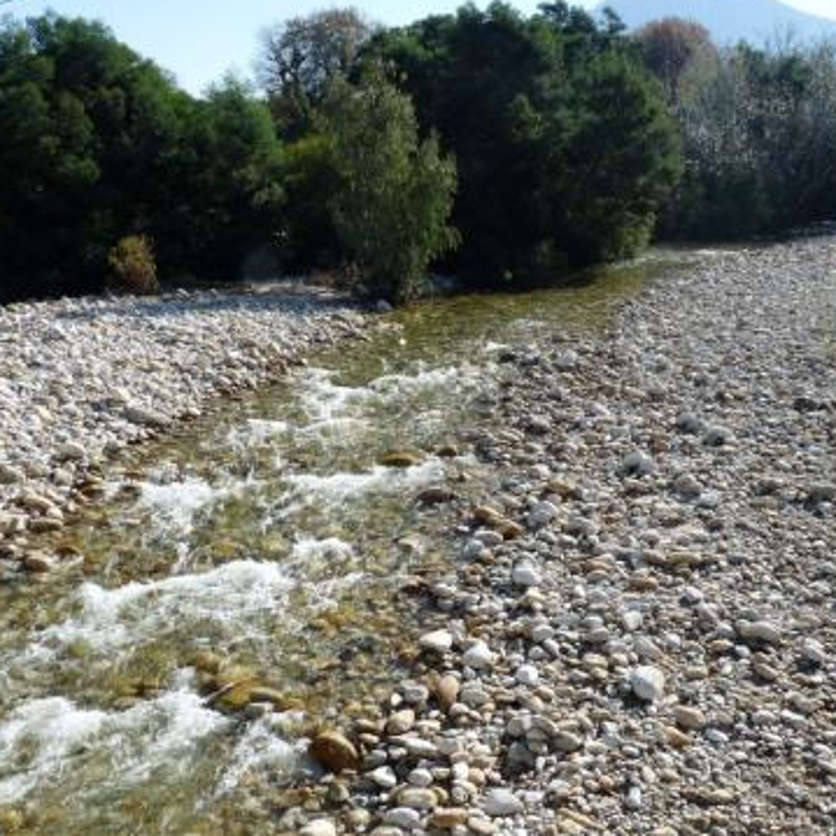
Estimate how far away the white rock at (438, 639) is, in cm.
535.7
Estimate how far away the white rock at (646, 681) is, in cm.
487.7
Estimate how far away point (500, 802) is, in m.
4.102
